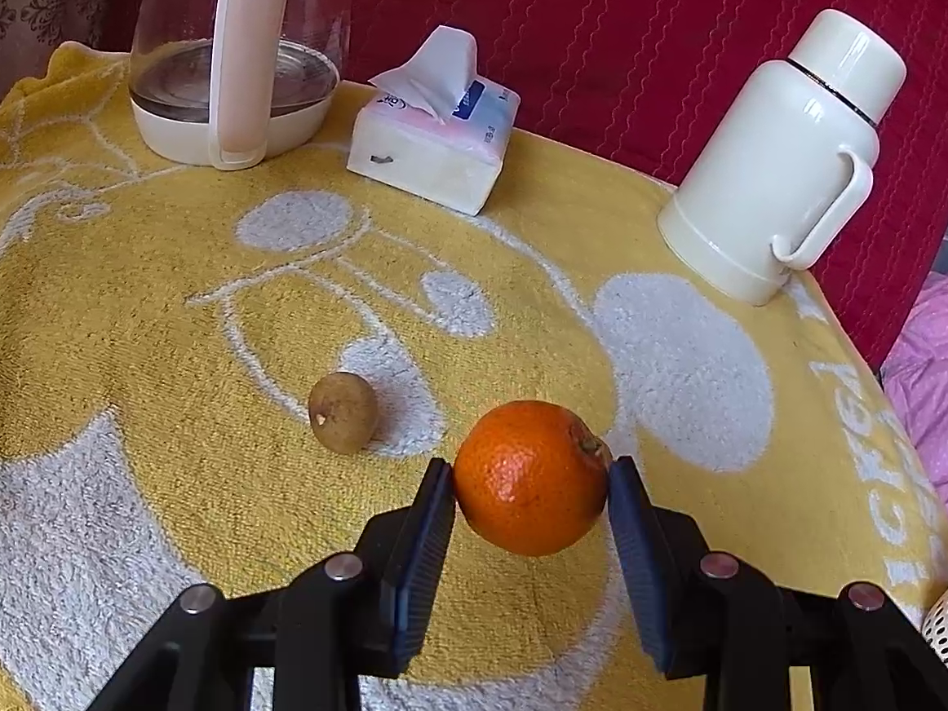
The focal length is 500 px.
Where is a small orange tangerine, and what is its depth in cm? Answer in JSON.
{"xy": [529, 474], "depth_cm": 10.9}
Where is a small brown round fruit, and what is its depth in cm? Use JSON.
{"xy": [343, 412], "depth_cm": 15.7}
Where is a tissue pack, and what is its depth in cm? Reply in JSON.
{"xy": [435, 131], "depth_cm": 26.7}
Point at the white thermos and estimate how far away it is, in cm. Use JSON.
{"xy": [781, 156], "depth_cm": 30.6}
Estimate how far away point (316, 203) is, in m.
0.253
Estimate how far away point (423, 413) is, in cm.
19.4
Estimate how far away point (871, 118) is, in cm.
28.1
